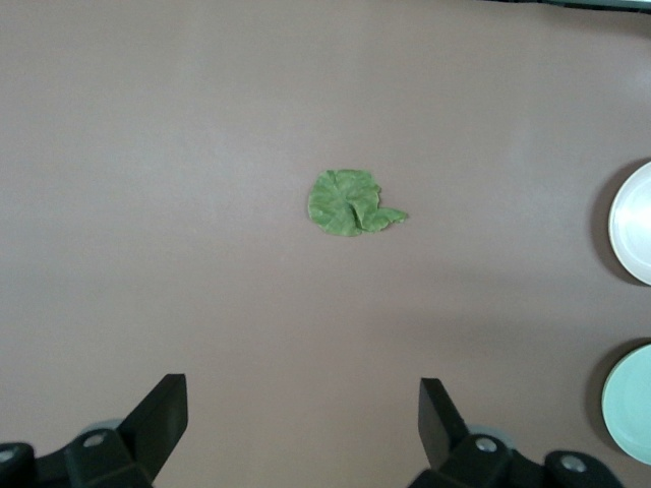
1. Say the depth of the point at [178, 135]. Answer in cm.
The point at [178, 135] sits about 62 cm away.
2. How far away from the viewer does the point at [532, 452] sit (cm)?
It's roughly 64 cm from the lens.
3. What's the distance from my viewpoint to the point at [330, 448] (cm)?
The depth is 65 cm.
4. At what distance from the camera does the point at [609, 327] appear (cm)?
61 cm or so.
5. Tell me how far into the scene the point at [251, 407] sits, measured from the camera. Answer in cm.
The depth is 65 cm.
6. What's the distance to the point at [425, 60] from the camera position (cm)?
Depth: 59 cm.
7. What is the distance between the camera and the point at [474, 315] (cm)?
The point at [474, 315] sits about 62 cm away.
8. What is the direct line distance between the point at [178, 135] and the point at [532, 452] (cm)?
About 77 cm apart.
